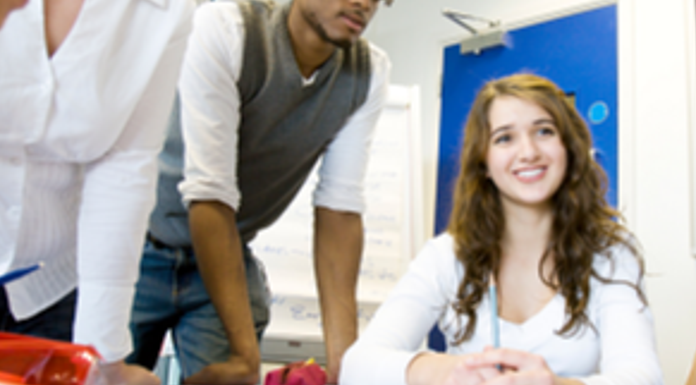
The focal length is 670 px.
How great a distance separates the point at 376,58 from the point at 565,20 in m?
1.29

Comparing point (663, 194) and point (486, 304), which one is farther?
point (663, 194)

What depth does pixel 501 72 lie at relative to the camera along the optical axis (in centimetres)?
301

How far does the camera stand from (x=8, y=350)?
883 millimetres

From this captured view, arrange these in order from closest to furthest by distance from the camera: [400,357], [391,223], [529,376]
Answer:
1. [529,376]
2. [400,357]
3. [391,223]

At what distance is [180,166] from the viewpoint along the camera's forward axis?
1.73 meters

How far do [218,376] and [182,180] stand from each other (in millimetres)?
568

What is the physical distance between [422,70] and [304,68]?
1.71 meters

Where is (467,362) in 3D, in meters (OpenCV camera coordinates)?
(0.17, 0.23, 0.95)

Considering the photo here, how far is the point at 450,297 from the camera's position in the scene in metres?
1.41

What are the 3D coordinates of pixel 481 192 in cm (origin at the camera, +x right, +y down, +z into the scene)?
(32, 0, 153)

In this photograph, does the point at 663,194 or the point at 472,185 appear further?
the point at 663,194

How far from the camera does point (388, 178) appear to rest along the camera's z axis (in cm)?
317

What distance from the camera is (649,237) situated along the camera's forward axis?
2.38 metres

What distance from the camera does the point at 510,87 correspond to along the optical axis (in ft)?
5.03

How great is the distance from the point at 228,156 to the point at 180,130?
292mm

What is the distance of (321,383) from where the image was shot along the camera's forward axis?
1163mm

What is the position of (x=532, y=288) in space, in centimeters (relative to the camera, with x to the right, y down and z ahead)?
(40, 20, 142)

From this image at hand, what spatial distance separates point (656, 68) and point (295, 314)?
1.81m

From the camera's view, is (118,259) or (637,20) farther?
(637,20)

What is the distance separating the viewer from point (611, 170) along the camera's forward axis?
8.27 feet

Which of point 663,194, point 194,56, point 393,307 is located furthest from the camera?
point 663,194

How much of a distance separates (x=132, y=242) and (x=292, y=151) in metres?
0.61
